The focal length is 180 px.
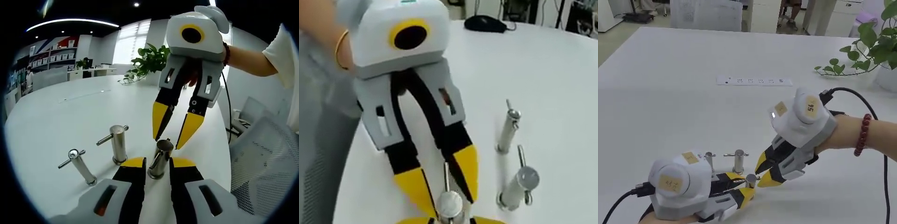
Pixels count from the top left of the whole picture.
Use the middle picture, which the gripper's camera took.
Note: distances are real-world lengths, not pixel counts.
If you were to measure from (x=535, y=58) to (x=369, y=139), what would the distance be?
1.150 feet

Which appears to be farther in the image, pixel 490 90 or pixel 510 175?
pixel 490 90

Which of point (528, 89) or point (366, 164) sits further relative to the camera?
point (528, 89)

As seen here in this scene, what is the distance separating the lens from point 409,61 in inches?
5.45

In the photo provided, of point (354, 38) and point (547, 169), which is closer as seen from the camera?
point (354, 38)

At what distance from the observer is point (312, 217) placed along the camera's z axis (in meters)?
0.181

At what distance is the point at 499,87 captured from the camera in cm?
28.3

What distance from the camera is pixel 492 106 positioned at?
256 mm

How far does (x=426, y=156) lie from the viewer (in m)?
0.208

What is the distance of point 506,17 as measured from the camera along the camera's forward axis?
206.8cm

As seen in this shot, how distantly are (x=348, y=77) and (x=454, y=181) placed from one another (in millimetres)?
241

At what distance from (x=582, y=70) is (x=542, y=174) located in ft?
0.961

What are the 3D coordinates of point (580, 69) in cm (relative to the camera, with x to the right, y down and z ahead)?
(29.6, -10.9, 32.6)

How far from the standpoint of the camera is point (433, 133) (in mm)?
154

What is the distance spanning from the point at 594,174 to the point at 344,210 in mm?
317

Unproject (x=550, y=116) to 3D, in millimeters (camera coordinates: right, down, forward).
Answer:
(150, 2, 239)

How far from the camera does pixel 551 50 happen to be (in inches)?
14.78
